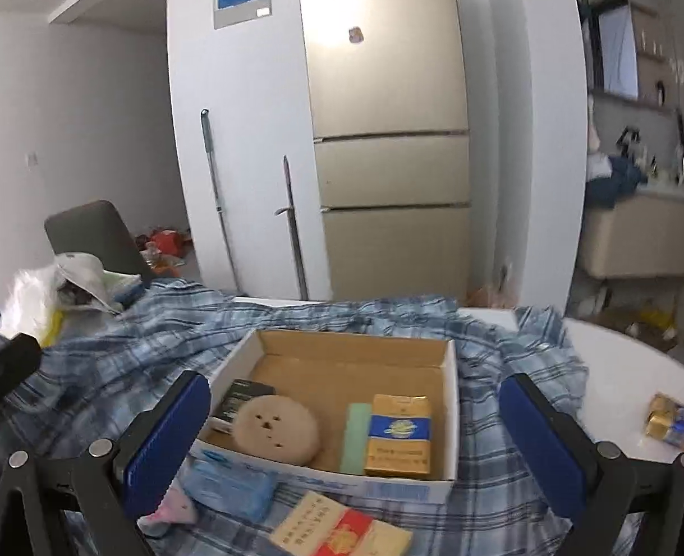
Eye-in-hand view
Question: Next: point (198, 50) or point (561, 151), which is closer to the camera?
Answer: point (561, 151)

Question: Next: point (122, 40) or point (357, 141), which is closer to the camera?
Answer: point (357, 141)

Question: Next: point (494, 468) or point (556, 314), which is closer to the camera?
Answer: point (494, 468)

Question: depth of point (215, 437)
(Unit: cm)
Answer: 30.7

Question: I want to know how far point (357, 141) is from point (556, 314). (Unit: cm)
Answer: 87.3

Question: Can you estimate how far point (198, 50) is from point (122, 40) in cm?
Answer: 180.0

